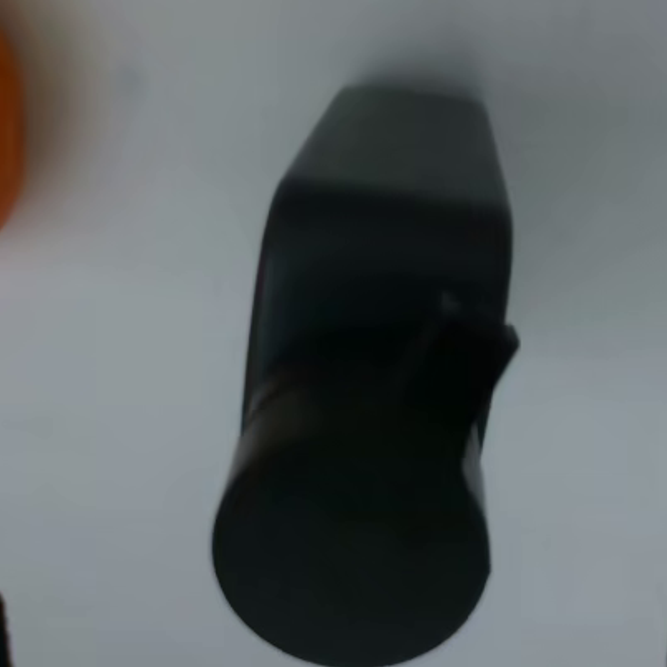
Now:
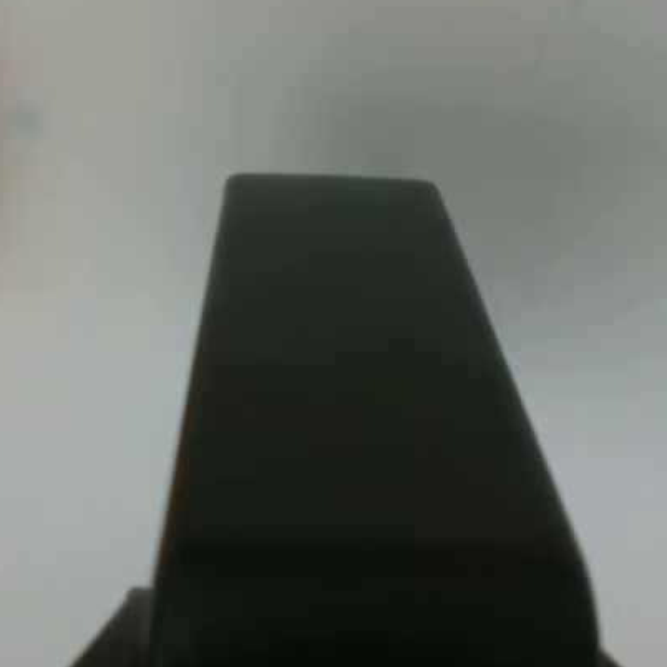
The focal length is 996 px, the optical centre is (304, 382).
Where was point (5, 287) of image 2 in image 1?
[105, 234]
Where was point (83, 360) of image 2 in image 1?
[169, 303]
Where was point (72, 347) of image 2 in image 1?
[160, 291]
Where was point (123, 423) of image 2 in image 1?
[201, 364]
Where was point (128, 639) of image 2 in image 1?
on the gripper
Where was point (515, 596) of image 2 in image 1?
on the gripper
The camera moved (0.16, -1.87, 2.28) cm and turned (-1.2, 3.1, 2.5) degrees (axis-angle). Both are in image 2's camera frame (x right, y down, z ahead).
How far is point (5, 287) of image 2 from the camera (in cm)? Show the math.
In image 1: (105, 234)
Lens distortion: small
Without the rotation = (105, 234) rotated by (1.2, -3.1, -2.5) degrees = (41, 221)
Parallax in y = 221 - 287 = -66 px
Pixels from centre = 221 - 382 = -161 px
Depth = (focal length * move down - pixels from centre * move ahead) / parallax = (996 * (-1.87) - (-161) * 2.28) / (-66) = (-1862.52 - (-367.08)) / (-66) = -1495.44 / (-66) = 22.7 cm
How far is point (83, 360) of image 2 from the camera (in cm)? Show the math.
In image 1: (169, 303)
Lens distortion: small
Without the rotation = (169, 303) rotated by (1.2, -3.1, -2.5) degrees = (110, 288)
Parallax in y = 288 - 360 = -72 px
Pixels from centre = 288 - 382 = -94 px
Depth = (focal length * move down - pixels from centre * move ahead) / parallax = (996 * (-1.87) - (-94) * 2.28) / (-72) = (-1862.52 - (-214.32)) / (-72) = -1648.2 / (-72) = 22.9 cm
